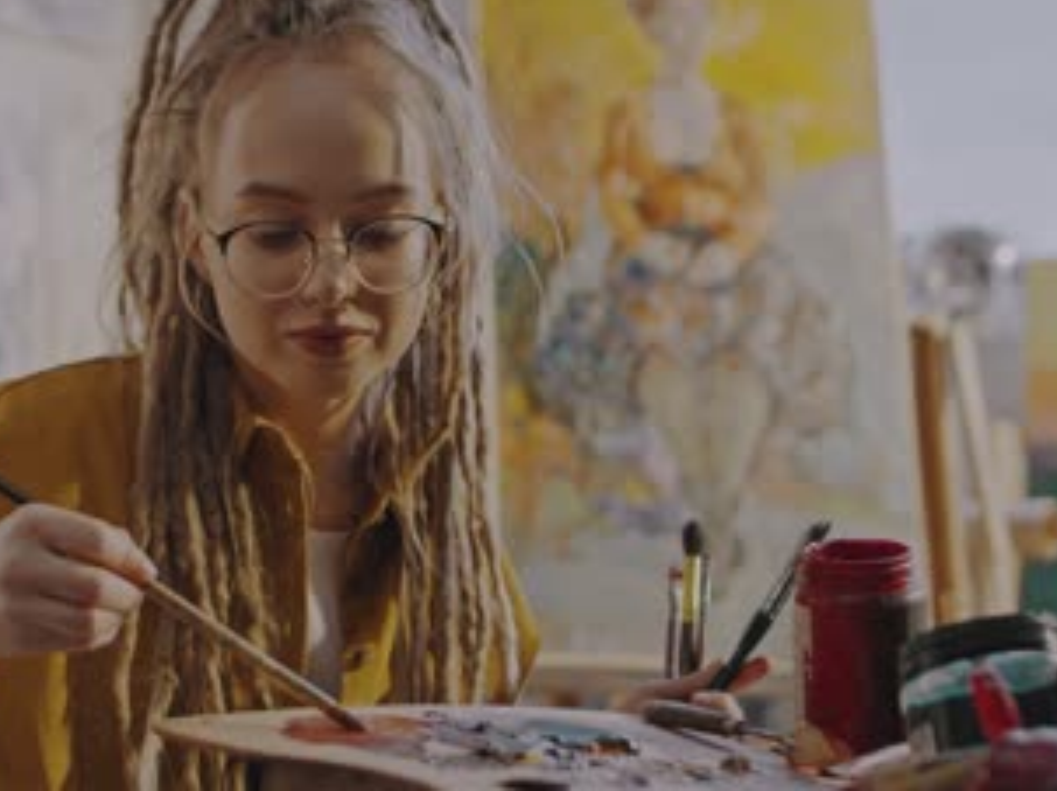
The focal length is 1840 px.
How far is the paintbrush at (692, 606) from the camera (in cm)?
114.7
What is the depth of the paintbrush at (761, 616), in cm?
106.3
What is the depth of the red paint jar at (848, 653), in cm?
91.0
